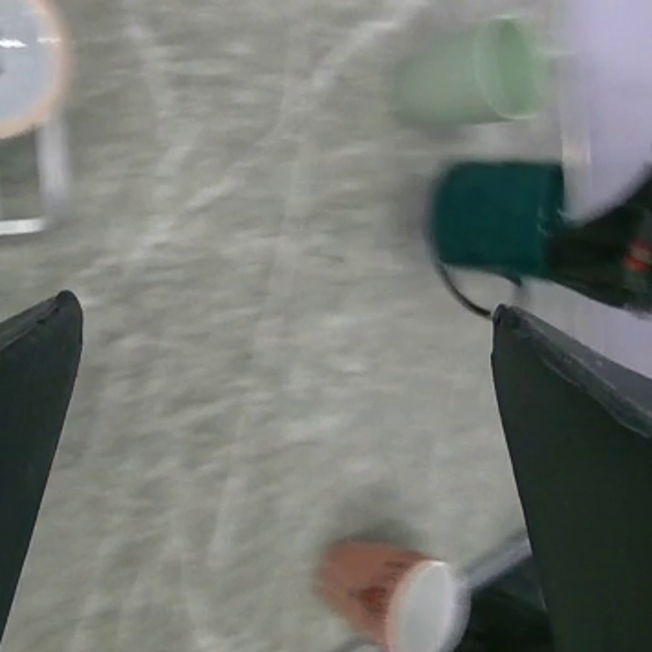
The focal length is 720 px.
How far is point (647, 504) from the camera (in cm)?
8.1
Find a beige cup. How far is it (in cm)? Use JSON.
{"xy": [402, 597], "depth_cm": 46.3}
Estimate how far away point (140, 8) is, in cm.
44.9
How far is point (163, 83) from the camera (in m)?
0.459
